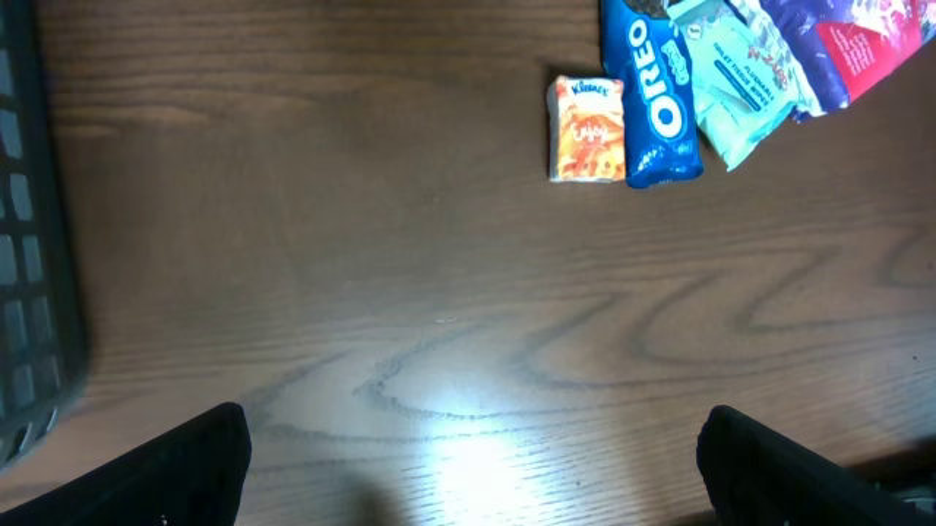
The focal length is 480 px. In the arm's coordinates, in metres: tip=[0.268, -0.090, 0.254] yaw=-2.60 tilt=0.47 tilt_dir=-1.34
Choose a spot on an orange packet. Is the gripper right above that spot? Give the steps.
Orange packet: pixel (582, 100)
Where the gripper would land: (416, 304)
Offset right in the image: about 0.114 m
Offset up in the image: about 0.147 m
Image right, in the arm's axes = (cos(yaw), sin(yaw)) = (cos(-2.60), sin(-2.60)) = (-0.857, -0.516)
Image up, in the arm's axes = (-sin(yaw), cos(yaw)) = (0.516, -0.857)
Move = offset right * image right + offset up * image up = 0.114 * (-0.857, -0.516) + 0.147 * (0.516, -0.857) = (-0.022, -0.185) m
Goal = tip + move = (0.268, -0.090) + (-0.022, -0.185) = (0.246, -0.275) m
Length of the move = sqrt((-0.022)^2 + (-0.185)^2) = 0.186 m
Lined up (within 0.02 m)? 0.186 >= 0.02, so no
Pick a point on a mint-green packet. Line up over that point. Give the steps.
Mint-green packet: pixel (746, 86)
Where the gripper would land: (416, 304)
Offset right in the image: about 0.238 m
Offset up in the image: about 0.163 m
Image right, in the arm's axes = (cos(yaw), sin(yaw)) = (cos(-2.60), sin(-2.60)) = (-0.857, -0.516)
Image up, in the arm's axes = (-sin(yaw), cos(yaw)) = (0.516, -0.857)
Move = offset right * image right + offset up * image up = 0.238 * (-0.857, -0.516) + 0.163 * (0.516, -0.857) = (-0.120, -0.262) m
Goal = tip + move = (0.268, -0.090) + (-0.120, -0.262) = (0.148, -0.352) m
Length of the move = sqrt((-0.120)^2 + (-0.262)^2) = 0.288 m
Already lined up (within 0.02 m)? 0.288 >= 0.02, so no
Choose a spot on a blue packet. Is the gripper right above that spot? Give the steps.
Blue packet: pixel (645, 53)
Where the gripper would land: (416, 304)
Offset right in the image: about 0.161 m
Offset up in the image: about 0.183 m
Image right, in the arm's axes = (cos(yaw), sin(yaw)) = (cos(-2.60), sin(-2.60)) = (-0.857, -0.516)
Image up, in the arm's axes = (-sin(yaw), cos(yaw)) = (0.516, -0.857)
Move = offset right * image right + offset up * image up = 0.161 * (-0.857, -0.516) + 0.183 * (0.516, -0.857) = (-0.044, -0.240) m
Goal = tip + move = (0.268, -0.090) + (-0.044, -0.240) = (0.224, -0.330) m
Length of the move = sqrt((-0.044)^2 + (-0.240)^2) = 0.244 m
Lined up (within 0.02 m)? 0.244 >= 0.02, so no
